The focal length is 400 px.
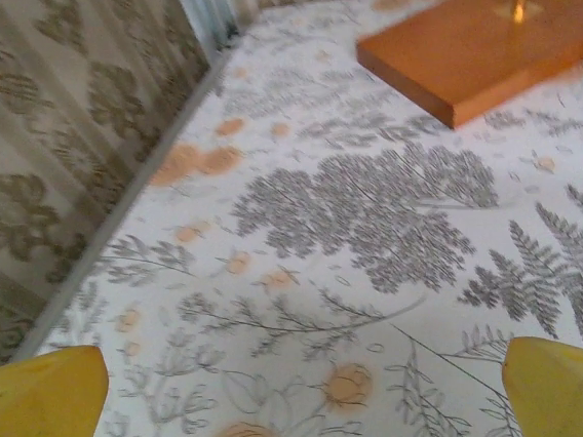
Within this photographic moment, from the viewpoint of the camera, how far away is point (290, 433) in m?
0.168

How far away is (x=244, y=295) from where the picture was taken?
0.217 meters

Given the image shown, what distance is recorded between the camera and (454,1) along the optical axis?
0.321 m

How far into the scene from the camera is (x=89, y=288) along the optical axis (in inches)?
9.88

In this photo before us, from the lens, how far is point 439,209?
0.717 feet

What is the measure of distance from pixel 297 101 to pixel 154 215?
5.63 inches

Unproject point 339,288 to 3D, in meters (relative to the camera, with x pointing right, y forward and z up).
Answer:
(0.024, 0.205, -0.036)

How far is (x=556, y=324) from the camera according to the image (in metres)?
0.166

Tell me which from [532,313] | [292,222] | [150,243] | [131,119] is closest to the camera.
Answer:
[532,313]

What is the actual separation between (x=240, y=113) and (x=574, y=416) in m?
0.303

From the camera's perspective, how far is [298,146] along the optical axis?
0.286 m

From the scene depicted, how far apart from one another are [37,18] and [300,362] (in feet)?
1.029

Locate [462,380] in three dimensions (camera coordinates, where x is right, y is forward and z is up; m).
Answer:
(0.070, 0.163, -0.066)

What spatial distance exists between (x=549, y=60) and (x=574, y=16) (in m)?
0.050

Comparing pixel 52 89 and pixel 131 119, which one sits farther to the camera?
pixel 131 119

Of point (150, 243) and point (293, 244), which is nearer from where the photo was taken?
point (293, 244)

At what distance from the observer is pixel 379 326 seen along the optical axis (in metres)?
0.187

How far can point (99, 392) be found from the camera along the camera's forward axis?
93 millimetres

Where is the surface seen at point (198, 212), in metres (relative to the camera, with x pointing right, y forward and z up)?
(-0.062, 0.269, 0.004)

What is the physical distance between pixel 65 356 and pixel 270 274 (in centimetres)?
14.2

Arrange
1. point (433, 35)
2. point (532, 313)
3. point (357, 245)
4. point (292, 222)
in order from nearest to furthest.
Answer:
point (532, 313), point (357, 245), point (292, 222), point (433, 35)

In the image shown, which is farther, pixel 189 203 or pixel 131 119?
pixel 131 119

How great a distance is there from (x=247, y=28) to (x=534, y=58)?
335mm
